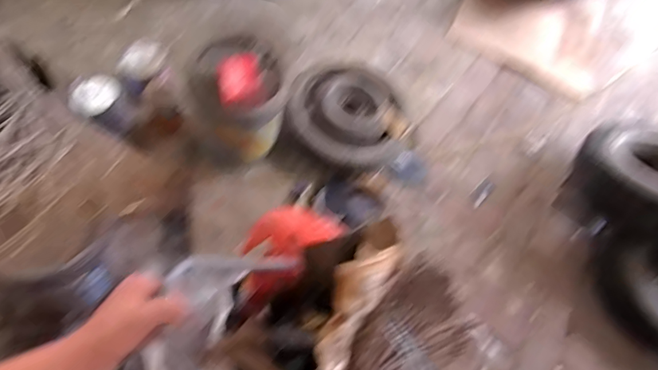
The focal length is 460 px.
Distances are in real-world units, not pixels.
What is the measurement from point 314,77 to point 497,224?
0.83 m

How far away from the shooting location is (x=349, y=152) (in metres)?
1.60

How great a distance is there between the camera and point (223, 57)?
134.3 centimetres

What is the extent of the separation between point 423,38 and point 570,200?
2.910ft

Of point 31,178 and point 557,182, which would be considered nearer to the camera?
point 31,178

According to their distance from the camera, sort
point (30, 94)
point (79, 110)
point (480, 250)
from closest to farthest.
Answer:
point (30, 94) < point (79, 110) < point (480, 250)

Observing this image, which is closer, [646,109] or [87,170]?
[87,170]

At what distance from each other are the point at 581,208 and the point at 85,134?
1.65 metres

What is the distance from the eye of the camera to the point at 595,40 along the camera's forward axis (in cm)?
200.9

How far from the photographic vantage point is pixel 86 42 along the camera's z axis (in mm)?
1698

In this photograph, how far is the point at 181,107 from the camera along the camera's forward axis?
1575 millimetres

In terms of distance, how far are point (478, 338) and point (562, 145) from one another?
869mm

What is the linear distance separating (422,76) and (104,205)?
1337 millimetres

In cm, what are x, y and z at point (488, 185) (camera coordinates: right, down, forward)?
(58.3, 0.1, 166.9)

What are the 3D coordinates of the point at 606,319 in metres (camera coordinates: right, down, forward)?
(0.879, 0.428, 1.451)

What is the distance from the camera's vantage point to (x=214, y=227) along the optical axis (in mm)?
1513

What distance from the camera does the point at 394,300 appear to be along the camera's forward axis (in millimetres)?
821

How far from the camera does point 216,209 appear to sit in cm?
152.0

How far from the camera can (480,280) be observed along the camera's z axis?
4.996 feet

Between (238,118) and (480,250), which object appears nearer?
(238,118)

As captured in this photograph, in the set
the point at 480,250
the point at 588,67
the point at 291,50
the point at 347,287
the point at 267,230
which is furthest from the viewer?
the point at 588,67

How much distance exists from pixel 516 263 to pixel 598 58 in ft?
3.48

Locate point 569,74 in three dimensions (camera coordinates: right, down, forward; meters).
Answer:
(1.013, -0.465, 1.927)
